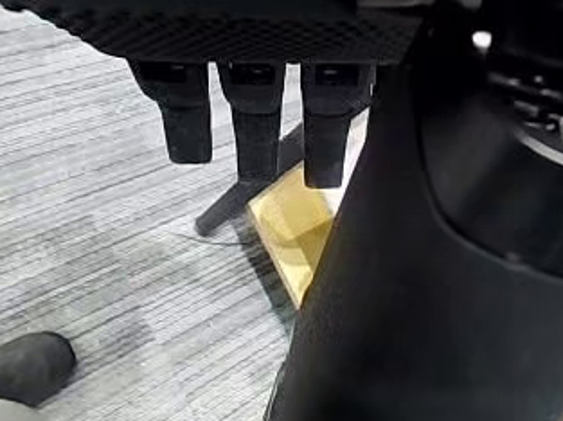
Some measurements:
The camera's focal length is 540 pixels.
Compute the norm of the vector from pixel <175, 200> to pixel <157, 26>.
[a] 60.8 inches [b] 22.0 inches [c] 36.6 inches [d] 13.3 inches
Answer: b
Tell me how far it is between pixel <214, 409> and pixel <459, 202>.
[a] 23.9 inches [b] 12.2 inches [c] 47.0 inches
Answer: a
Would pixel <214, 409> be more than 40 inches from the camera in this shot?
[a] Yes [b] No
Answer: b
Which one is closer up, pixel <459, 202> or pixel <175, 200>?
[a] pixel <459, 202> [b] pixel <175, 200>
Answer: a
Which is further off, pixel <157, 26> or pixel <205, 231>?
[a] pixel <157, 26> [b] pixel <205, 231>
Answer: b
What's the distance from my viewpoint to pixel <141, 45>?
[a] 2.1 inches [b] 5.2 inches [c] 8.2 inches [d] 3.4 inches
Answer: d
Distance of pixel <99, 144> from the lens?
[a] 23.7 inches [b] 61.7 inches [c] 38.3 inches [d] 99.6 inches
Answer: a
